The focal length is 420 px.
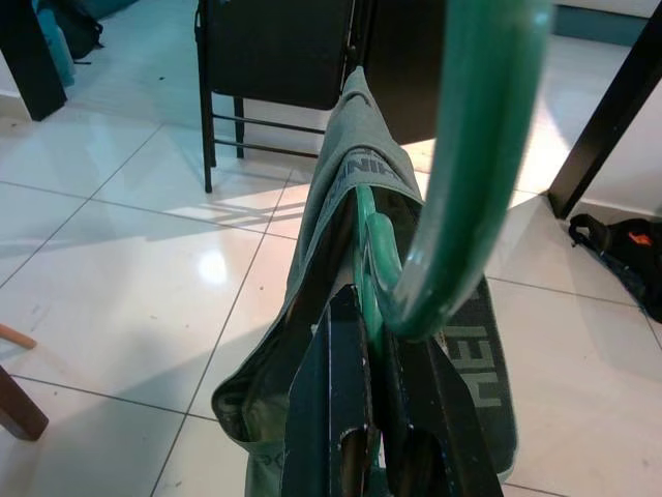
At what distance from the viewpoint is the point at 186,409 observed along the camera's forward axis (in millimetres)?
812

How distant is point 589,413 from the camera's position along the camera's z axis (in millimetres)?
884

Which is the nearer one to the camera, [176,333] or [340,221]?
[340,221]

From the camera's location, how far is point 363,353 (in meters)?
0.074

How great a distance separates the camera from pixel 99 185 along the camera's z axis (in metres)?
1.225

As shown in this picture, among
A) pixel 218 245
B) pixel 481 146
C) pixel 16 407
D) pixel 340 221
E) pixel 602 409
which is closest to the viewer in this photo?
pixel 481 146

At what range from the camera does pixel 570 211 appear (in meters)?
1.321

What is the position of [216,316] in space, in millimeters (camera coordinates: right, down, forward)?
(-257, 162, 954)

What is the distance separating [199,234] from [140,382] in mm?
422

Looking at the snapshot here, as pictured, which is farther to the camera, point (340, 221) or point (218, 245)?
point (218, 245)

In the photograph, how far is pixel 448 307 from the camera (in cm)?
6.5

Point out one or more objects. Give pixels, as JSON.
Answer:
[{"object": "green plastic hanger", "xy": [471, 176]}]

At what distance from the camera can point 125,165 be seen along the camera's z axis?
1.305m

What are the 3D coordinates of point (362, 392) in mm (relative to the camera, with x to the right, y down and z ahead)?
(5, 24, 68)

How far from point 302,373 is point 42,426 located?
0.913 meters

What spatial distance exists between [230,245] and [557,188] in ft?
3.483

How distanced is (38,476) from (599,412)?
1.077 meters

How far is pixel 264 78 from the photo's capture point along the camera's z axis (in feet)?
3.414
